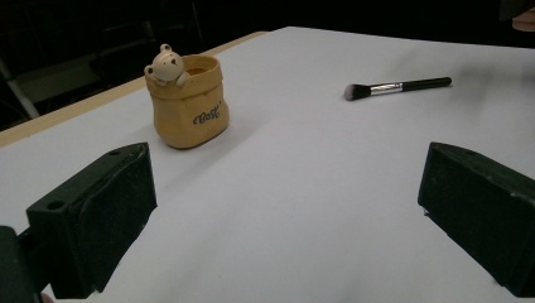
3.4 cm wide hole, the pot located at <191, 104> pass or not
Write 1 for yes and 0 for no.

0

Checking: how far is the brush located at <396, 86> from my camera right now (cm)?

36.9 cm

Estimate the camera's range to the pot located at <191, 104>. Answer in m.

0.272 m

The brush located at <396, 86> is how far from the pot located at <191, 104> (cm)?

27.2 cm

